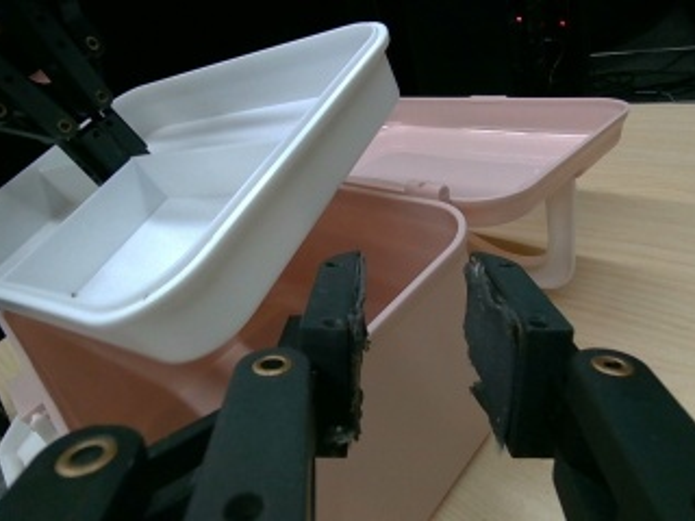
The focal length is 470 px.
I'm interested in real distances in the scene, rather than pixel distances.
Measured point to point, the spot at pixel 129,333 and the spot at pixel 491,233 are 313 mm apart.
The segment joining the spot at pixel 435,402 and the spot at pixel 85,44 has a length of 209 mm.
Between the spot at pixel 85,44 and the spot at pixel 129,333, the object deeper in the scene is the spot at pixel 85,44.
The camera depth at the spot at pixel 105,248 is 213 mm.
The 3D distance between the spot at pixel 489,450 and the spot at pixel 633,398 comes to 199 mm.
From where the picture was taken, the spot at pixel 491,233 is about 382 mm away.
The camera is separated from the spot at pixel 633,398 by 59 mm.
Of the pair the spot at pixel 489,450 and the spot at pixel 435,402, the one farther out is the spot at pixel 489,450.
